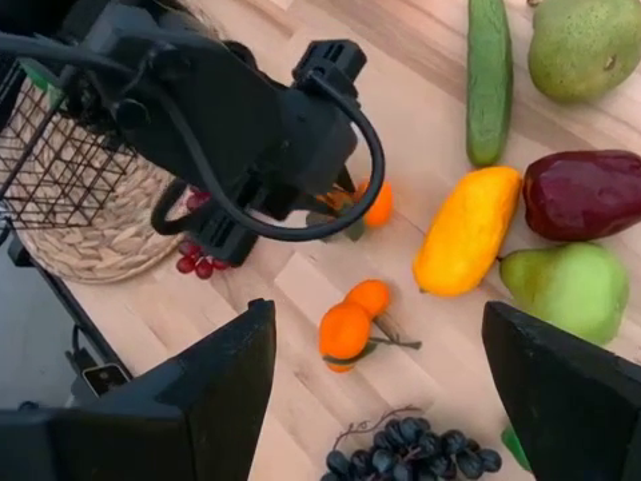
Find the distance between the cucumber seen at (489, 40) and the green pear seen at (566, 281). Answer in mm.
204
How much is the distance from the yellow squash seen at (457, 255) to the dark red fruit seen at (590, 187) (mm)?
101
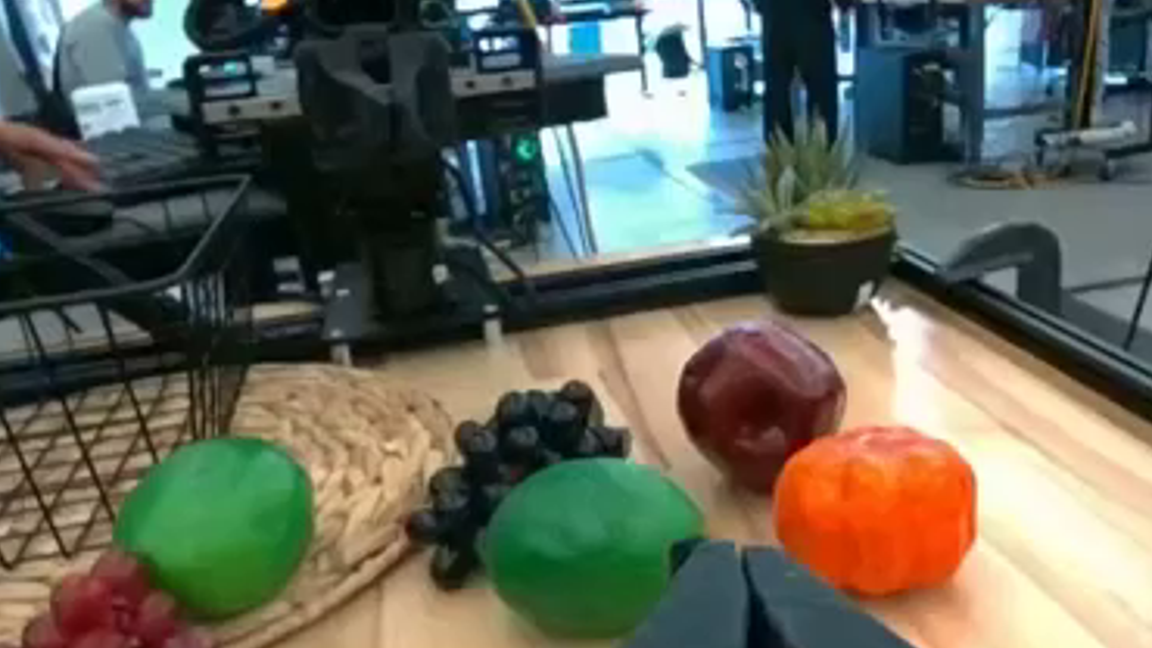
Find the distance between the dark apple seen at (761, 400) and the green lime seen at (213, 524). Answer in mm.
232
